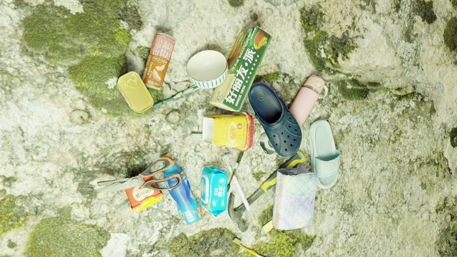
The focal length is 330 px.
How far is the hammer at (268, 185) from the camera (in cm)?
107.5
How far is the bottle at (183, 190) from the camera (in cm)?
94.2
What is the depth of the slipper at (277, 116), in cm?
98.9
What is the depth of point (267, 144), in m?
1.04
